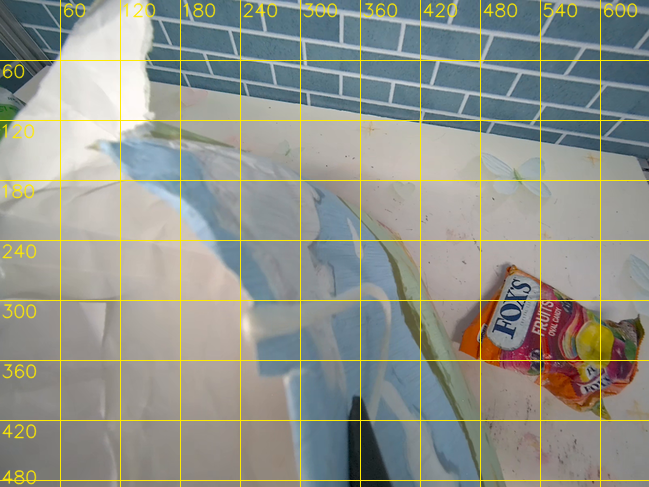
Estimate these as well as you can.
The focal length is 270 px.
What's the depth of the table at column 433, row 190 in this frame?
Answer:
0.420 meters
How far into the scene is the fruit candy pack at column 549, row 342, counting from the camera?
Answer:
0.260 meters
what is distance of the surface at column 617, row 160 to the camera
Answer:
0.443 meters
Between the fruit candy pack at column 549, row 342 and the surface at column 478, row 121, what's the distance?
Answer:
0.375 meters
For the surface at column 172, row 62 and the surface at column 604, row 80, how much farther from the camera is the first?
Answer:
0.158 meters
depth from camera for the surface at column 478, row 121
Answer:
0.482 meters
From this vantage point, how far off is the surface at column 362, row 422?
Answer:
0.069 meters
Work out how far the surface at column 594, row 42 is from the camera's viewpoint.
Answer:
0.356 meters
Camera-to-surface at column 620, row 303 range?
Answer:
0.327 meters
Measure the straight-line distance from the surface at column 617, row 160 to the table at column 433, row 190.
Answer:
0.340 meters
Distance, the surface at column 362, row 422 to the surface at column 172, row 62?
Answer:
0.666 meters
